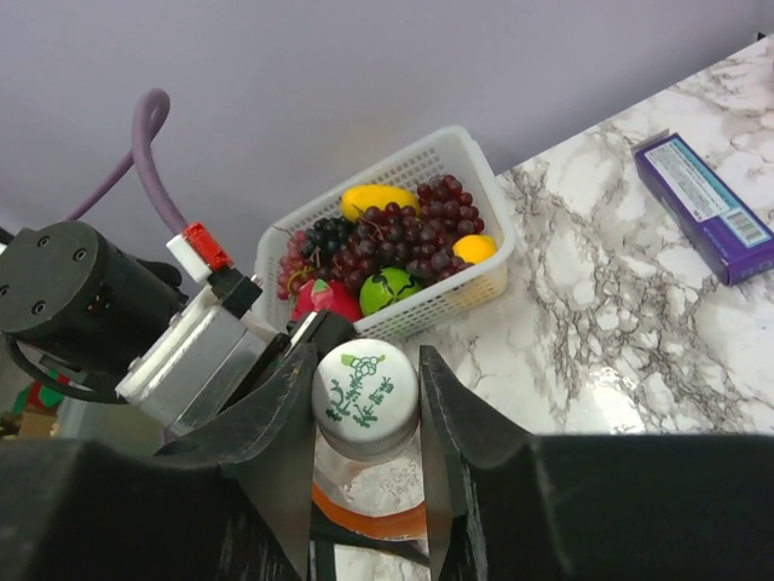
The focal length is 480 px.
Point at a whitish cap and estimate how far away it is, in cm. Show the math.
Location: (365, 385)
Opposite edges: (365, 339), (365, 460)
Size in pixels = 460 − 339 = 121 px
True size ≈ 3.2 cm
Distance = focal length × true size / size in pixels = 480 × 3.2 / 121 = 12.7 cm
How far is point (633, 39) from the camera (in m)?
0.619
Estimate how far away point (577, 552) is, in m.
0.034
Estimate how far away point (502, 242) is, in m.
0.495
